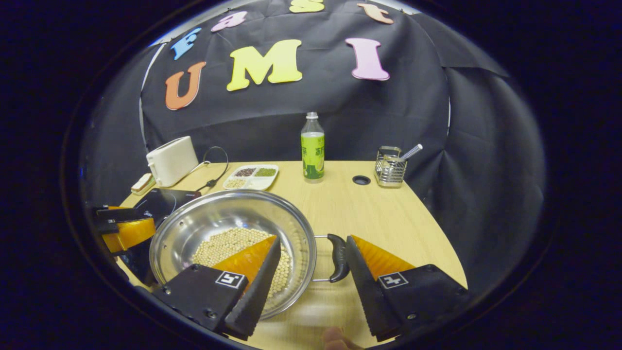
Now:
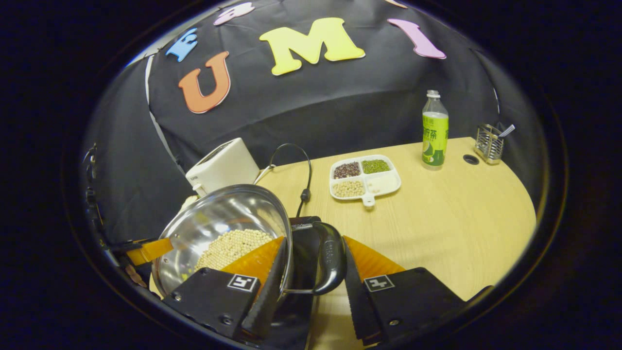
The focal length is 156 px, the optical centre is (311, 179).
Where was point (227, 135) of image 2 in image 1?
[184, 132]
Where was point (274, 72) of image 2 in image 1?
[228, 87]
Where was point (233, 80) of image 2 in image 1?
[200, 89]
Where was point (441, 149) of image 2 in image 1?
[313, 164]
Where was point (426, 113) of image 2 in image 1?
[303, 133]
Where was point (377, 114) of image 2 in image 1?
[296, 132]
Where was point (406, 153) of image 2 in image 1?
[300, 166]
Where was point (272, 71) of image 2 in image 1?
[227, 86]
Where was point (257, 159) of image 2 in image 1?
[198, 154]
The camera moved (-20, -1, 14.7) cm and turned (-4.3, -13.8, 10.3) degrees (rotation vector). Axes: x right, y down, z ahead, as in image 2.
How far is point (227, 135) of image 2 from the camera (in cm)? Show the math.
Same point in image 1: (184, 132)
Lens distortion: too large to triangulate
Depth ≈ 56.9 cm
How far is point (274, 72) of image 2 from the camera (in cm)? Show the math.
Same point in image 1: (228, 87)
Lens distortion: too large to triangulate
Depth ≈ 44.3 cm
